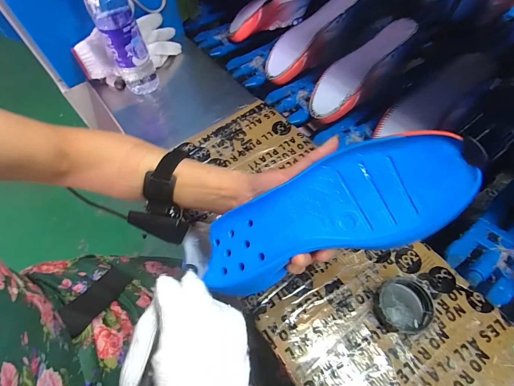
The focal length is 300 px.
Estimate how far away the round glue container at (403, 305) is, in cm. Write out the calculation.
Edge pixels: (373, 307), (434, 307)
Real size ≈ 7.2 cm
Apparent size = 434 - 373 = 61 px
Distance = focal length × real size / apparent size = 300 × 7.2 / 61 = 35.4 cm
